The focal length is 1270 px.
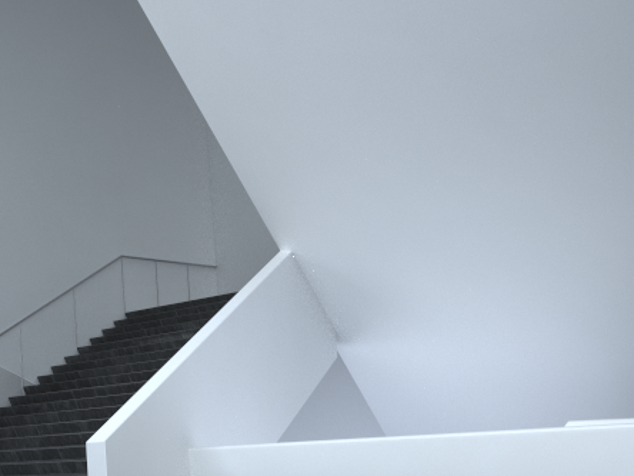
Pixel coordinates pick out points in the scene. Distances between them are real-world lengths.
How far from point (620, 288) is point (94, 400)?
8.20 meters

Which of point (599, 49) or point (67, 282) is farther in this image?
point (67, 282)

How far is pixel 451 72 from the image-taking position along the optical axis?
1285 cm

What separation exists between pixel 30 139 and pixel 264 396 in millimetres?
8252

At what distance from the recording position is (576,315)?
15.3 m

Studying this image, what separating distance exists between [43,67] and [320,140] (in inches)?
370

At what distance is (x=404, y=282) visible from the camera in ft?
55.9

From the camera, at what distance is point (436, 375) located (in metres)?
18.9

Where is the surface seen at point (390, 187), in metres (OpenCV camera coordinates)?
(0.88, -0.60, 15.29)

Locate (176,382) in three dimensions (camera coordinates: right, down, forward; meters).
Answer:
(-1.59, 1.63, 14.22)

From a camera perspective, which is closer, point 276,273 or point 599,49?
point 599,49

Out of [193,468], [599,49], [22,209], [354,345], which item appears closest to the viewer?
[599,49]

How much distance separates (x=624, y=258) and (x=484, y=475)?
11.7ft

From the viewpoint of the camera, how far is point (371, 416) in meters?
23.9

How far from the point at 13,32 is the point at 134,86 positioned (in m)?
3.58

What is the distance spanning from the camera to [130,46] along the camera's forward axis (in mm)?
25560

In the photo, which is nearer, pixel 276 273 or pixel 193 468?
pixel 193 468

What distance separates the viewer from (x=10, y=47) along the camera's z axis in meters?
22.3

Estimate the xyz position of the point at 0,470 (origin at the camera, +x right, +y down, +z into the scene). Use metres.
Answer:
(-4.33, 3.19, 17.13)

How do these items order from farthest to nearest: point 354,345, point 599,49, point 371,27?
point 354,345
point 371,27
point 599,49

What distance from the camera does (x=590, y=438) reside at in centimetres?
1064

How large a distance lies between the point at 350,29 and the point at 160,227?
42.8ft

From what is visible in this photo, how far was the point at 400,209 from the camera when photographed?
613 inches
